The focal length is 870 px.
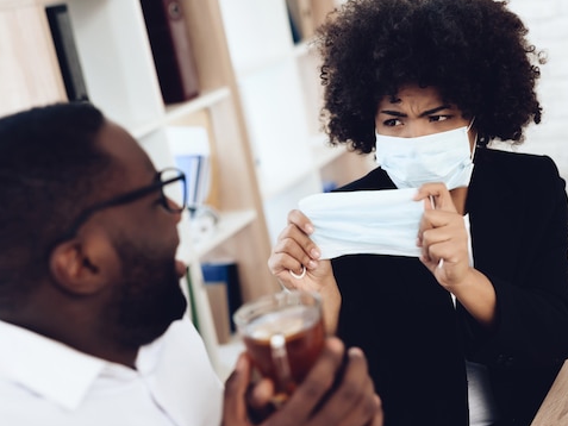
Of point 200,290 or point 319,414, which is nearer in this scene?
point 319,414

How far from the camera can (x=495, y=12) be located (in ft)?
5.76

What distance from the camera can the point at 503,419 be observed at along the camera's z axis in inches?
64.7

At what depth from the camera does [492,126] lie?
6.00ft

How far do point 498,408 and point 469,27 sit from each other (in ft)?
2.44

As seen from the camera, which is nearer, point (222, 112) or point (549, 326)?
point (549, 326)

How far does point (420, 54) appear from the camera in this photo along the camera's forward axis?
167 cm

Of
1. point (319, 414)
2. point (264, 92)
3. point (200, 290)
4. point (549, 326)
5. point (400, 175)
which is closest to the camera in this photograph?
point (319, 414)

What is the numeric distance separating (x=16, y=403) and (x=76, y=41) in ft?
5.33

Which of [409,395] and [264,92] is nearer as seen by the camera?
[409,395]

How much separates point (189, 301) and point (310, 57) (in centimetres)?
138

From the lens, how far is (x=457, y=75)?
166 cm

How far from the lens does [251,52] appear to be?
3237mm

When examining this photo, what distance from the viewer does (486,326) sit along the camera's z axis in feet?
4.88

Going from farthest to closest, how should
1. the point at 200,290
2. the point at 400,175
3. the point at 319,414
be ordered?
the point at 200,290, the point at 400,175, the point at 319,414

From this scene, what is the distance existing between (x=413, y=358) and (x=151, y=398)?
0.71 metres

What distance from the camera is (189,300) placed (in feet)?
8.31

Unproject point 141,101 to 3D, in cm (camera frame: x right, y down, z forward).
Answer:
(-40, -31, 243)

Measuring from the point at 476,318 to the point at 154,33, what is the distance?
1503mm

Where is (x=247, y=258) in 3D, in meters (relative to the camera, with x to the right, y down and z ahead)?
(-0.12, 0.15, 2.87)

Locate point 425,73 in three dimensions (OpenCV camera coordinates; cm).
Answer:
(27, -27, 166)

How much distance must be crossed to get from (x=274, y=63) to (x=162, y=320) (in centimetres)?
219

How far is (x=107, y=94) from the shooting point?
8.02 feet
